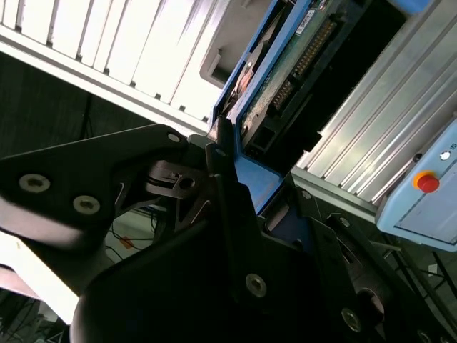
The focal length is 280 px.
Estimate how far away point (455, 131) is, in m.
0.42
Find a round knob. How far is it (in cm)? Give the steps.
Position in the image: (427, 184)
Edge pixels: (421, 176), (435, 190)
Apparent span = √((435 - 421)² + (190 - 176)²) = 20 px
Physical span ≈ 3.0 cm
Depth = focal length · physical span / apparent span = 280 · 3.0 / 20 = 42.0 cm
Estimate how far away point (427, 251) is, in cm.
170.3
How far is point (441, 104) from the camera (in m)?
0.44
